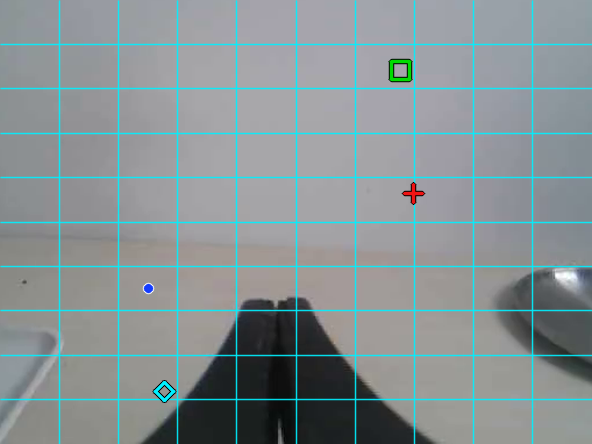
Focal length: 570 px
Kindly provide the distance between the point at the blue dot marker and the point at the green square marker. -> The distance is about 35.5 cm.
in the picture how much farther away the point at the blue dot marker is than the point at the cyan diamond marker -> Around 14.0 cm deeper.
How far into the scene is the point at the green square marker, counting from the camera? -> Its depth is about 61.2 cm.
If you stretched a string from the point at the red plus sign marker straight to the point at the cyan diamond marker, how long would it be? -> They're about 36.5 cm apart.
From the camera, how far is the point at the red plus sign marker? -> Its depth is about 67.9 cm.
